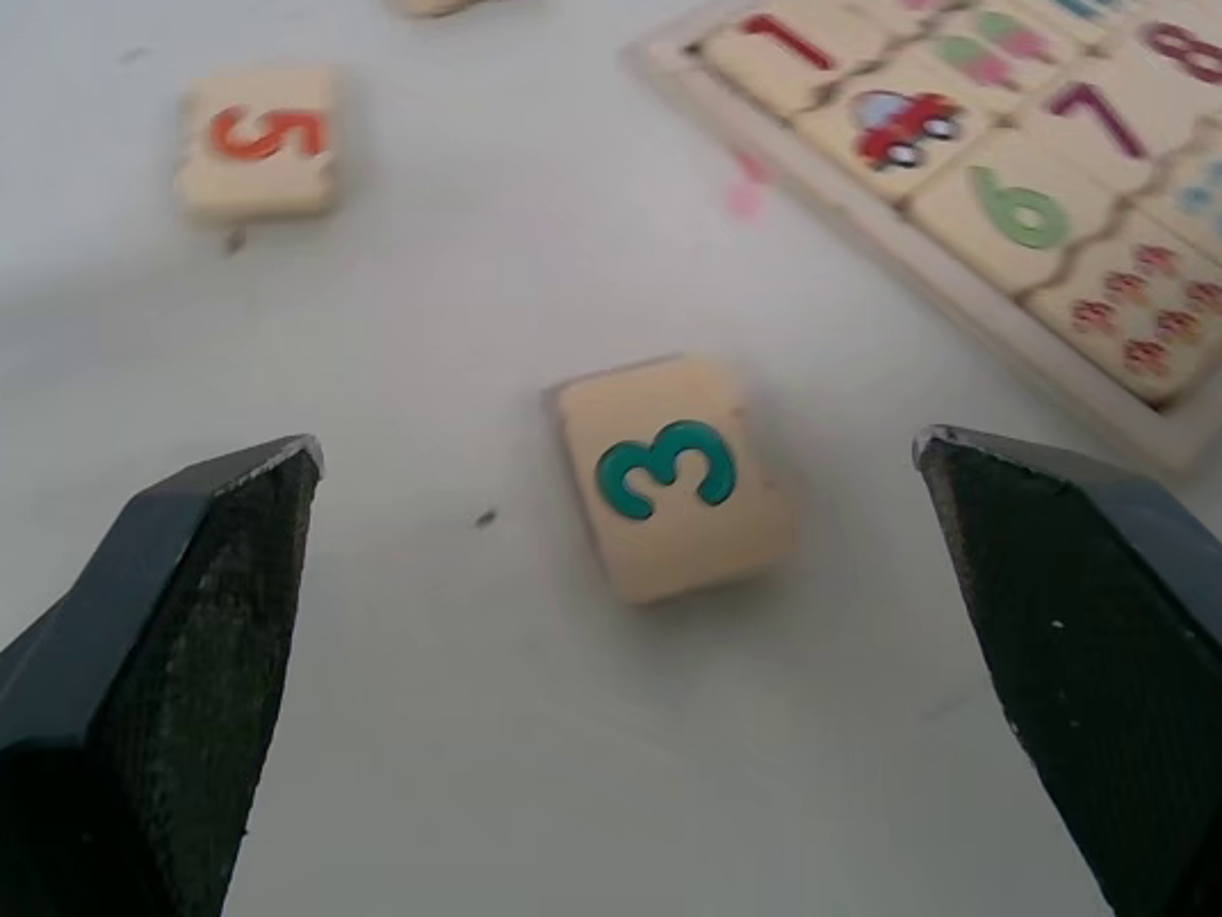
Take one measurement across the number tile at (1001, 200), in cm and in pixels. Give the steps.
Actual size: about 2.7 cm
Opposite edges: (955, 164), (1068, 252)
Size in the image = sqrt((1068 - 955)^2 + (252 - 164)^2) = 143 px
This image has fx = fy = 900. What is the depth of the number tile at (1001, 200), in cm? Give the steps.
Distance from the camera = focal length * actual size / size in the image = 900 * 2.7 / 143 = 17.0 cm
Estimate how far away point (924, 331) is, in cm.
15.8
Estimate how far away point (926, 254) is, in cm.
16.4
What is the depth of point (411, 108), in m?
0.176
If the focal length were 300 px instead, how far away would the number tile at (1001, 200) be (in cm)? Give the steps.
Distance from the camera = focal length * actual size / size in the image = 300 * 2.7 / 143 = 5.7 cm
